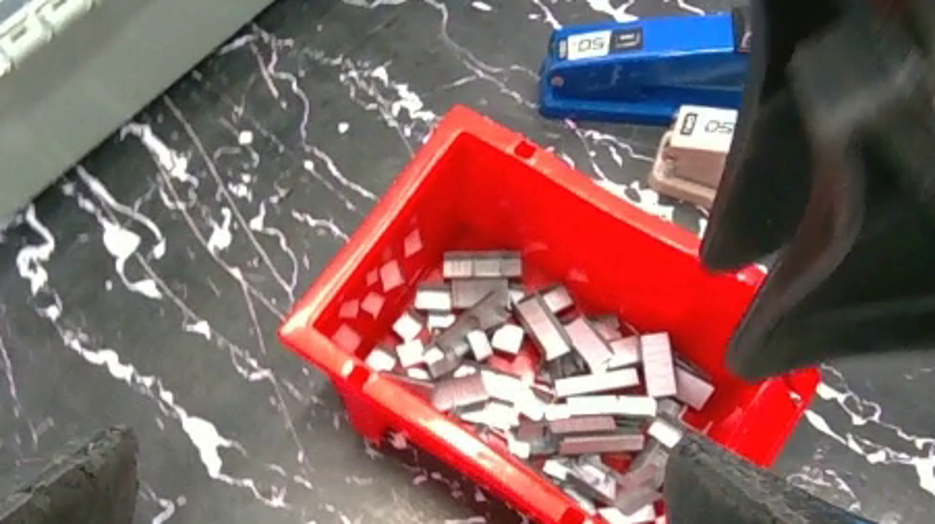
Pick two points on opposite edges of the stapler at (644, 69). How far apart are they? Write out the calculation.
Real size ≈ 4.9 cm
Endpoints: (640, 21), (650, 122)
Size in the image = √((650 - 640)² + (122 - 21)²) = 101 px
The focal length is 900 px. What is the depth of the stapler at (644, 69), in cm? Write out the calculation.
Distance = focal length × real size / size in the image = 900 × 4.9 / 101 = 43.7 cm
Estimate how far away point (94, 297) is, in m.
0.419
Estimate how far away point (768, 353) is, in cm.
23.8
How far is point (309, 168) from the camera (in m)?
0.440
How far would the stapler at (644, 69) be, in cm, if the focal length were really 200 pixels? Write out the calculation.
Distance = focal length × real size / size in the image = 200 × 4.9 / 101 = 9.7 cm
